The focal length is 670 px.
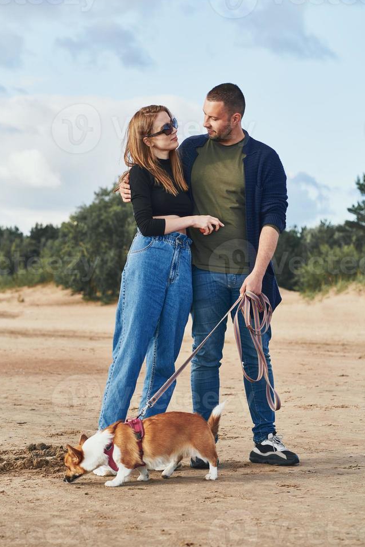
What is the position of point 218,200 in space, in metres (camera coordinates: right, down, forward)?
(0.25, -0.51, 4.72)

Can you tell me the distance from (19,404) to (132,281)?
378cm

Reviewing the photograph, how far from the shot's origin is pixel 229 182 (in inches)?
184

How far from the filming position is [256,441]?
497 centimetres

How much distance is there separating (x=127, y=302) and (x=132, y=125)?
117 centimetres

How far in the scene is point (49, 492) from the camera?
4129 mm

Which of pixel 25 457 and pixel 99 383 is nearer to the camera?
pixel 25 457

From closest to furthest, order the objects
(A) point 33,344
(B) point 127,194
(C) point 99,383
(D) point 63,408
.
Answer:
(B) point 127,194 → (D) point 63,408 → (C) point 99,383 → (A) point 33,344

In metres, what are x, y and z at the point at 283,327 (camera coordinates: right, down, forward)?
(2.93, 1.56, 19.49)

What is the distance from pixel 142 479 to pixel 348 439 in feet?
7.72

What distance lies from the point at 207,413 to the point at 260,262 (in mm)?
1180

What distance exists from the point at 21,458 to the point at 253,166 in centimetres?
269

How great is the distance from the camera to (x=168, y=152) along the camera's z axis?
180 inches

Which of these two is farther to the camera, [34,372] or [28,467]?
[34,372]

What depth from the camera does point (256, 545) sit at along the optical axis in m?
3.19

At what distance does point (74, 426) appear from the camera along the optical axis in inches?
255

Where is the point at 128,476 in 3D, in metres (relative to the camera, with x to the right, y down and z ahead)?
(-0.35, 1.31, 4.37)

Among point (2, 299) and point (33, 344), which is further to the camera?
point (2, 299)

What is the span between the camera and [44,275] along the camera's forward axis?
106 feet

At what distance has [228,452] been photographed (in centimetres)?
536

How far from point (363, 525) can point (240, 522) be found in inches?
24.7

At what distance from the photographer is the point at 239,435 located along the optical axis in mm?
6182

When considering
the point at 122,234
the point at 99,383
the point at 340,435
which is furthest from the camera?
the point at 122,234
